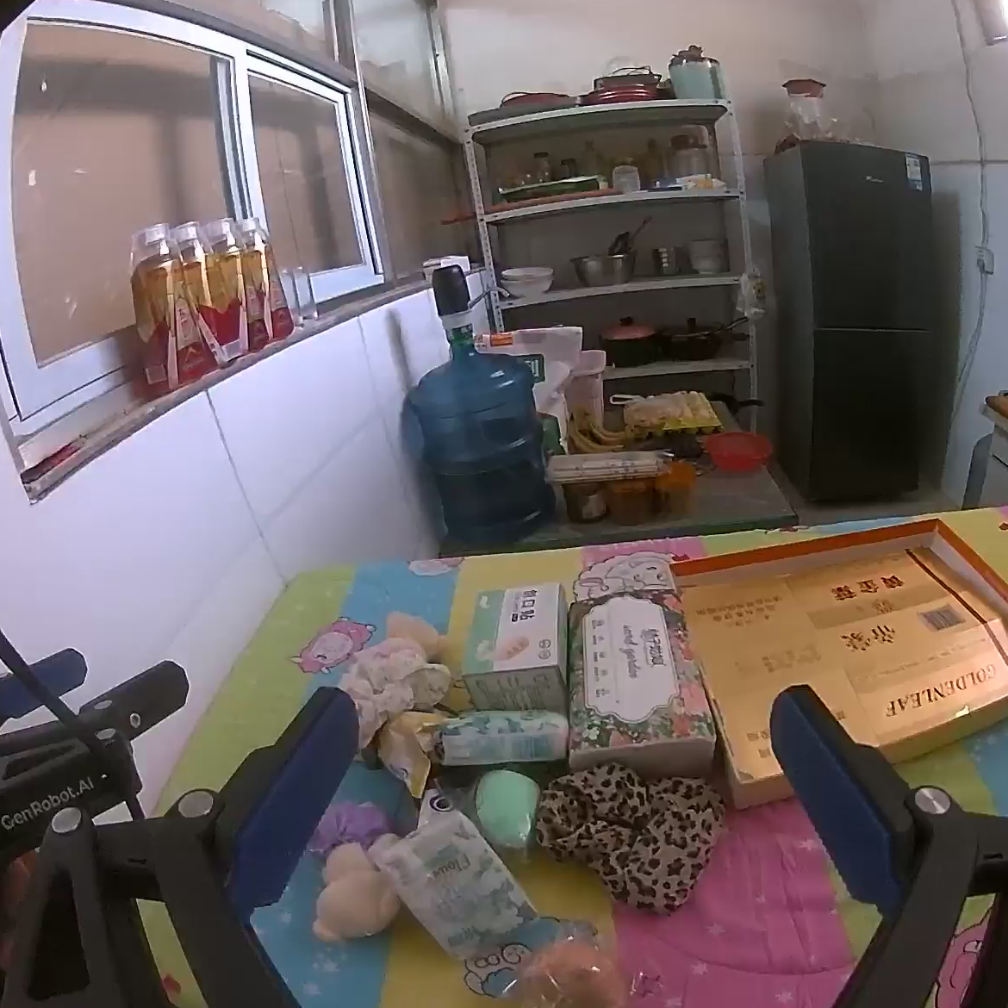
To fit around the flowery tissue pack near (635, 677), the fingers should spread 3.3 inches.
In this photo, of the wrinkly leopard scrunchie and the dark fridge, the more distant one is the dark fridge.
For the soft white pack near (458, 888) versus the flowery tissue pack near (635, 677), closer to the camera is the soft white pack.
